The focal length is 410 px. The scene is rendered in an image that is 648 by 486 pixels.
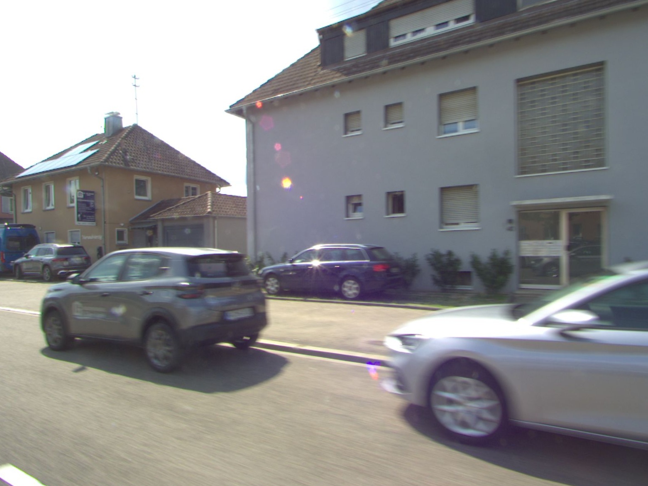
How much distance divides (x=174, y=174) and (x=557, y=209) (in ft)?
67.4

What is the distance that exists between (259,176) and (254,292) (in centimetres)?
1078

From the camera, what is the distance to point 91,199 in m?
21.9

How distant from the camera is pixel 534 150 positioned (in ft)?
37.3

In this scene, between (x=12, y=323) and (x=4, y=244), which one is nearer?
(x=12, y=323)

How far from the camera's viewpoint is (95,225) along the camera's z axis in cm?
2233

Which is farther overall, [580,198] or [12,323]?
[580,198]

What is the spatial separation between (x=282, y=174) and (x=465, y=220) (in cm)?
694

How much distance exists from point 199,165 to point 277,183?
1411cm

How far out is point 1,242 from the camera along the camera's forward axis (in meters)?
21.6

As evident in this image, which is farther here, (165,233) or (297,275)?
(165,233)

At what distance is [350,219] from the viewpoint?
14.1m

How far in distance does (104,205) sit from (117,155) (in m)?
2.73

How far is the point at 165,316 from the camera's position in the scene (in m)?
5.17

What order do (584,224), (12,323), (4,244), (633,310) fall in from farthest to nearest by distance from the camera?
(4,244) > (584,224) > (12,323) > (633,310)

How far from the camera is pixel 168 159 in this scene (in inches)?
1009

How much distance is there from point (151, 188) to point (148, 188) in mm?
175

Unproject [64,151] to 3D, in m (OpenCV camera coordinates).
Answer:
(-17.49, -5.93, 27.55)

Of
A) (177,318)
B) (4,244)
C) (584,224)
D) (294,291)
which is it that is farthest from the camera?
(4,244)

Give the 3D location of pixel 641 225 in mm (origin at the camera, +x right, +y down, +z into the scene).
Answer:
(7715, -404, 9948)

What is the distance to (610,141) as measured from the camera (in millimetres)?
10262

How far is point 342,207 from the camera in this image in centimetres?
1423

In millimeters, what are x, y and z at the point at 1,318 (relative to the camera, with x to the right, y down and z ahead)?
(-7515, 1690, 9433)
